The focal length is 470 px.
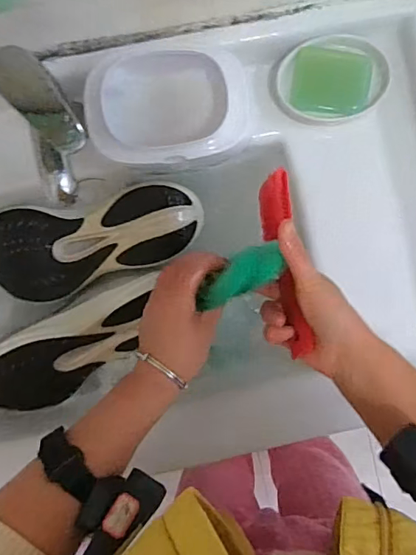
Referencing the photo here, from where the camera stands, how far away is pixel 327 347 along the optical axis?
1.285ft

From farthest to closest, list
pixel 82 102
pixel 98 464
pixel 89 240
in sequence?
pixel 89 240 > pixel 82 102 > pixel 98 464

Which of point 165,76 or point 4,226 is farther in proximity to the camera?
point 4,226

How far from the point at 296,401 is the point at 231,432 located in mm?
78

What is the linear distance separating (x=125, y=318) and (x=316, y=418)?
0.807 ft

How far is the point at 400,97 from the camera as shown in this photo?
1.703 ft

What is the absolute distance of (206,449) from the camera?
0.50 m

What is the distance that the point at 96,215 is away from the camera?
0.58 meters

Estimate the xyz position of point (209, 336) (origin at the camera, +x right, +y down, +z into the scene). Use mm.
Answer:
(6, 54, 452)

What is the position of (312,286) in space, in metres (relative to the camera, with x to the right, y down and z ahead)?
(0.090, 0.006, 0.386)

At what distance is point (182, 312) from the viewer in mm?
436

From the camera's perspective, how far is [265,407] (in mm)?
520

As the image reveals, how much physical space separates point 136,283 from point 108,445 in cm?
22.1

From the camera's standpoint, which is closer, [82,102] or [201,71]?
[82,102]

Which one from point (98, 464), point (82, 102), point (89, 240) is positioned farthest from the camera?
point (89, 240)

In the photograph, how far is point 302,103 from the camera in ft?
1.68

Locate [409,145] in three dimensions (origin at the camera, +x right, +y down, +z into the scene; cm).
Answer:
(23.8, -15.5, 52.4)

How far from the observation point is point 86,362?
593 mm

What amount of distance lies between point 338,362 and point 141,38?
0.39 m

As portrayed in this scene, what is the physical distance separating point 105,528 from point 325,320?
0.748 ft

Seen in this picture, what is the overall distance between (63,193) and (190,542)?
0.32 meters

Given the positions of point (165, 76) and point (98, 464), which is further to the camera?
point (165, 76)

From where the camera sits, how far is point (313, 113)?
0.51m
